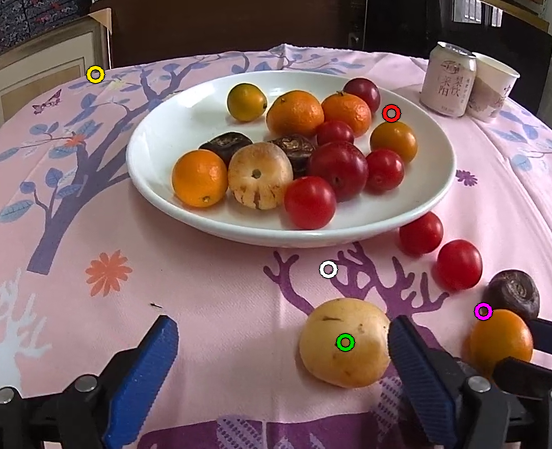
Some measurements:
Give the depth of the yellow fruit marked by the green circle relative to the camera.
11.6 centimetres.
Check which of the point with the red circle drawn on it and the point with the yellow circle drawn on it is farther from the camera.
The point with the yellow circle drawn on it.
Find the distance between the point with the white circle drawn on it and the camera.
17.9 centimetres.
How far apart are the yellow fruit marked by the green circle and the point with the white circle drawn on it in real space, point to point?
6.6 centimetres.
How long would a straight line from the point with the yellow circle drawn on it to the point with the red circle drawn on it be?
48.0 centimetres.
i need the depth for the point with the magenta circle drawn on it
15.7 centimetres.
